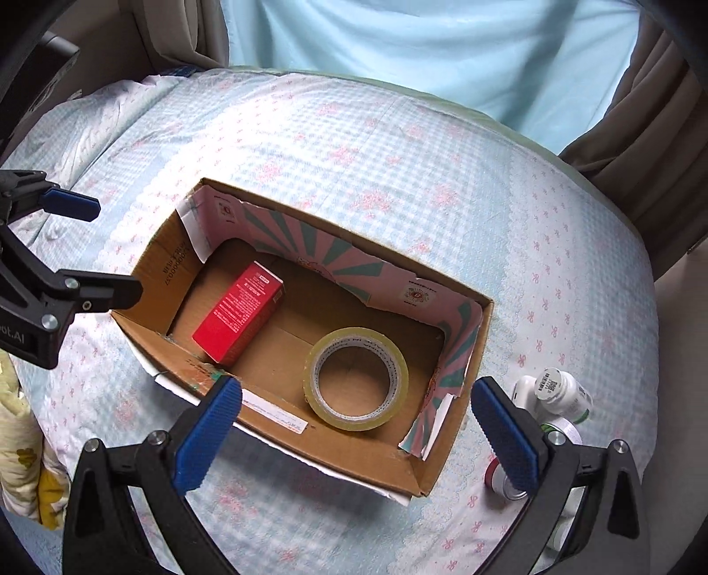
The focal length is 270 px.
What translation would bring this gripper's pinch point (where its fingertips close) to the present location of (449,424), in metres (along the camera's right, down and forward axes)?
(0.069, 0.053, 0.048)

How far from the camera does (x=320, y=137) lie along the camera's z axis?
1.305 feet

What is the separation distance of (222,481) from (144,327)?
18.6 cm

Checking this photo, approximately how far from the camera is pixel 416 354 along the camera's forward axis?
11.12 inches

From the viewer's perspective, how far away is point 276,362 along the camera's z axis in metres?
0.274

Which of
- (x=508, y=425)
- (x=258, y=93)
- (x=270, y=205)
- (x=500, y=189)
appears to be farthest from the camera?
(x=258, y=93)

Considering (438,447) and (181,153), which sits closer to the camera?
(438,447)

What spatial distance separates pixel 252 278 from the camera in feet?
0.855

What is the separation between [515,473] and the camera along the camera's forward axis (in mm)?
65

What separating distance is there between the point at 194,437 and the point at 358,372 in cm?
21.6

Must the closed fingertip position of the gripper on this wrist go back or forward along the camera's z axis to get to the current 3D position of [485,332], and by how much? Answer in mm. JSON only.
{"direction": "forward", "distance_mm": 67}

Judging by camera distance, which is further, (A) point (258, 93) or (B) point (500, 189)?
(A) point (258, 93)

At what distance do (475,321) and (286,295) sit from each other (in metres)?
0.199

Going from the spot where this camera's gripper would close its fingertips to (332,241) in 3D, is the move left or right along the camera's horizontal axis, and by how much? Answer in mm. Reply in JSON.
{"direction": "left", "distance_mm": 21}

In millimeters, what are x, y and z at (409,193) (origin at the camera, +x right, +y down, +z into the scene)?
(77, -155, 358)

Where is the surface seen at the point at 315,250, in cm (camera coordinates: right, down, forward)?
(-3.9, -5.2, 26.0)

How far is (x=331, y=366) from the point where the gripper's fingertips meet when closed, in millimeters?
152

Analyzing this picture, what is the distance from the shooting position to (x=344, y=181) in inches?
14.20

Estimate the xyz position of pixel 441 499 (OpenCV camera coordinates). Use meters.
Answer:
(0.096, 0.215, 0.231)

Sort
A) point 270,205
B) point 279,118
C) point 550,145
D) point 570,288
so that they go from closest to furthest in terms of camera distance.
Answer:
point 270,205 → point 570,288 → point 279,118 → point 550,145

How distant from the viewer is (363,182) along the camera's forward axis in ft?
1.189

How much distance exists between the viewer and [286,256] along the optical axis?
0.298 m

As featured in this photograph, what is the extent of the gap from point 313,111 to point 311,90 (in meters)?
0.099

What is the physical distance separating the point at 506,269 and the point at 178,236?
1.321 ft

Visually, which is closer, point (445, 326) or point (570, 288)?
point (445, 326)

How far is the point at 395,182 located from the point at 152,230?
377 millimetres

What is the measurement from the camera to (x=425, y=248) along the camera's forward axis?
32.7 cm
